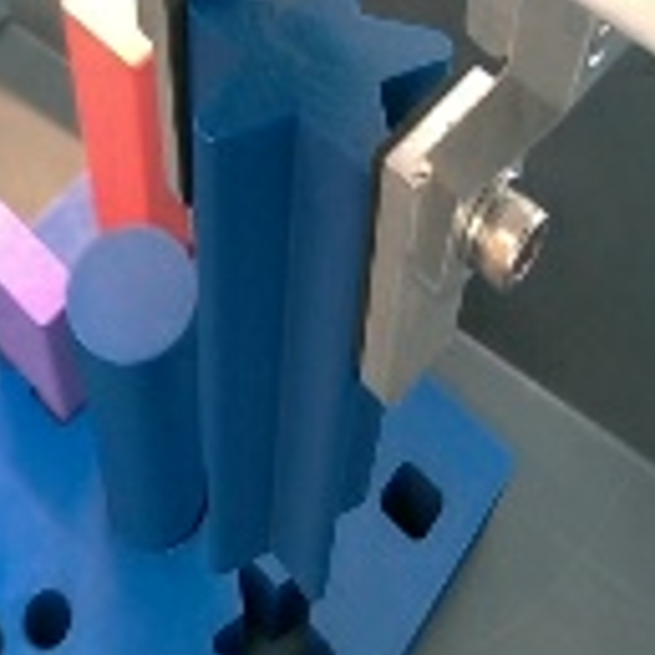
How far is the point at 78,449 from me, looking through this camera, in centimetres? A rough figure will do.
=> Estimated at 33 centimetres.
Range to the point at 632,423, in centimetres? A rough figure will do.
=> It's about 41 centimetres away.
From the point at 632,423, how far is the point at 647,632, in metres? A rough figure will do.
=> The distance is about 0.08 metres.
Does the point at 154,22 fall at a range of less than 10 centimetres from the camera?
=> no
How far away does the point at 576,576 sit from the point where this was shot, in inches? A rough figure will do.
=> I'd estimate 15 inches.
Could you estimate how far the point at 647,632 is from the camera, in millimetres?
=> Maybe 372 millimetres.
